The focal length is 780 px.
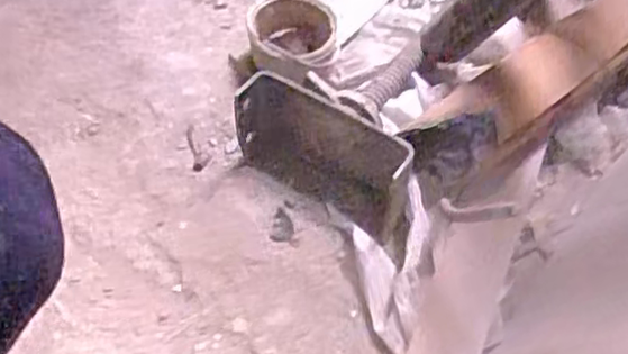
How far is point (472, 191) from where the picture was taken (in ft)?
2.185

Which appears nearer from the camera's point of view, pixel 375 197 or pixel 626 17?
pixel 375 197

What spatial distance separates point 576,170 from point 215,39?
40.2cm

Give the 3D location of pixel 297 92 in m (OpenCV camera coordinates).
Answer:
(-0.015, -0.073, 0.681)

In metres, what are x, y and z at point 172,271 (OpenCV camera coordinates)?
(-0.122, 0.081, 0.679)

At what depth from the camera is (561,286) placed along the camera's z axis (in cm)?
61.9

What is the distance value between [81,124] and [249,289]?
25.3 centimetres

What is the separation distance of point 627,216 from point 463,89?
17.9cm

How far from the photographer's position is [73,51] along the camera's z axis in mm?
863

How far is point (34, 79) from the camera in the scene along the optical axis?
0.846 meters

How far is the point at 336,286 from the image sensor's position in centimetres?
66.2

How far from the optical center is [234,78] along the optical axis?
799 millimetres

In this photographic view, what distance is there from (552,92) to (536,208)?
10.5cm

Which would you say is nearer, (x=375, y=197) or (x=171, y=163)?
(x=375, y=197)

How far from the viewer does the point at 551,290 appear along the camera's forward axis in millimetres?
624

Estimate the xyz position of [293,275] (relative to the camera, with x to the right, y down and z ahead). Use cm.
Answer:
(-1.7, 8.4, 67.1)

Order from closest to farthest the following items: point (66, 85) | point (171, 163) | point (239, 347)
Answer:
point (239, 347) < point (171, 163) < point (66, 85)

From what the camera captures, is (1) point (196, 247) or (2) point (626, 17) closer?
(1) point (196, 247)

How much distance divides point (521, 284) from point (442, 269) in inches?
2.66

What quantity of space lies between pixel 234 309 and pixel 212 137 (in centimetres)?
18.9

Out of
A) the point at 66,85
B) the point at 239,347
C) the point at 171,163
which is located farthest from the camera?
the point at 66,85

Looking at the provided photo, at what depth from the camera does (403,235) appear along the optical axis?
0.671 metres

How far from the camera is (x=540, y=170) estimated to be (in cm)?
72.1
